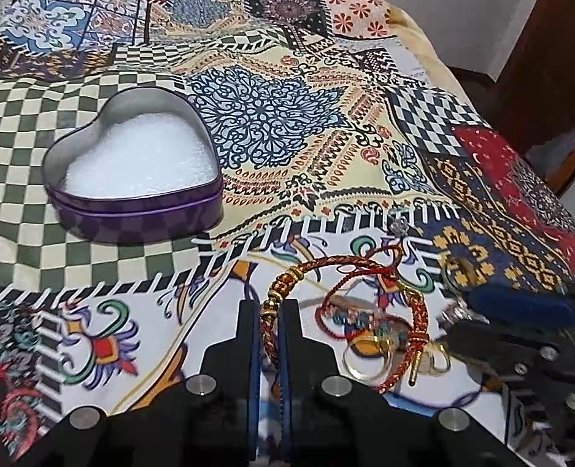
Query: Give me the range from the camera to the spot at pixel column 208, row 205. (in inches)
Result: 7.5 in
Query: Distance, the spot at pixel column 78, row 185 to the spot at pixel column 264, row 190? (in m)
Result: 0.105 m
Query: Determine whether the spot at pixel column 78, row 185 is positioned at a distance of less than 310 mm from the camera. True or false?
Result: true
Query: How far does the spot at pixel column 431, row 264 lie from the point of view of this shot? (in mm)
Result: 193 mm
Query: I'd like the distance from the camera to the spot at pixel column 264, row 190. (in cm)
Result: 21.6 cm
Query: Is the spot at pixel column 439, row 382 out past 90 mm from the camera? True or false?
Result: true
